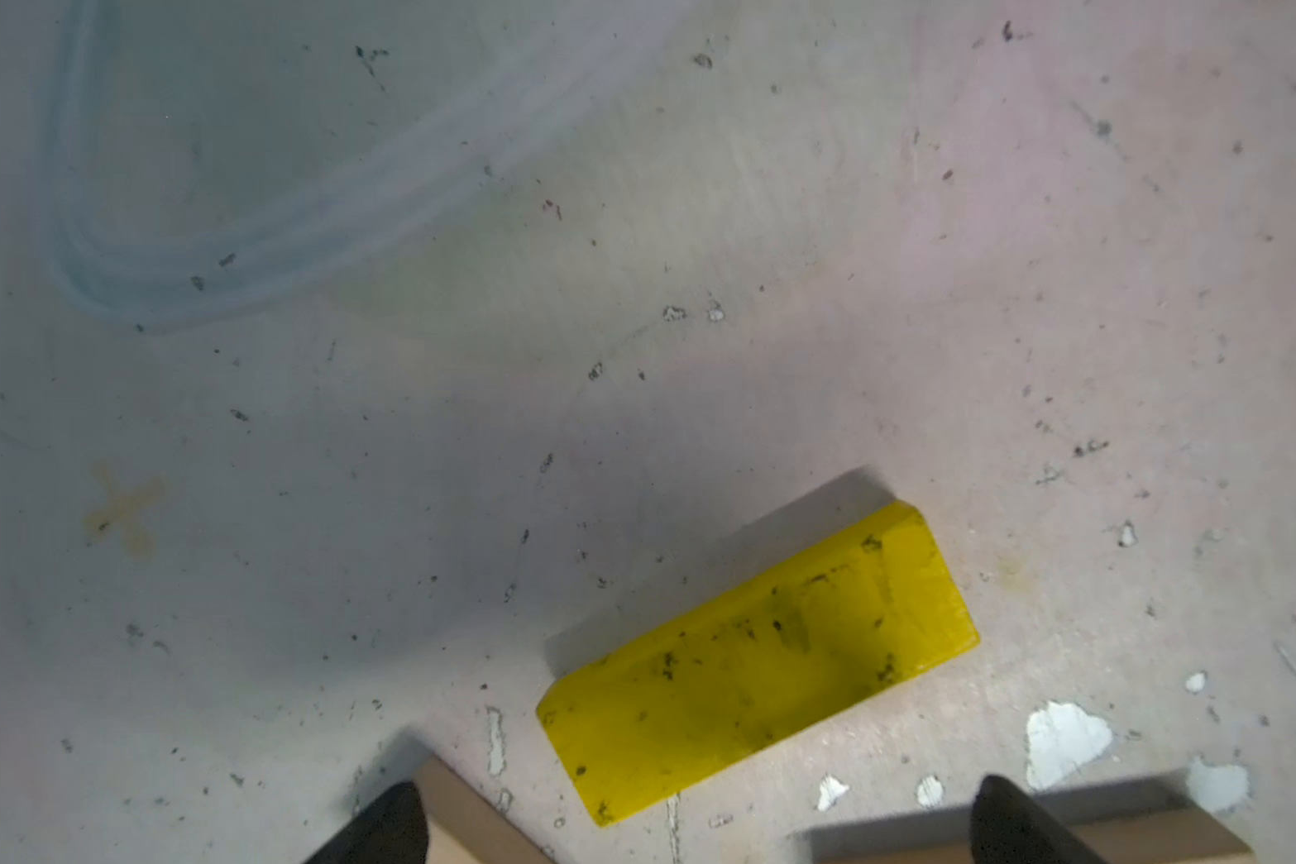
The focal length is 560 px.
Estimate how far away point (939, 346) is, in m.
0.119
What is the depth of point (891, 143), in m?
0.115
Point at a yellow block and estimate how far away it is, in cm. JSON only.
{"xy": [850, 617], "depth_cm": 11.4}
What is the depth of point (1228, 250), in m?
0.114
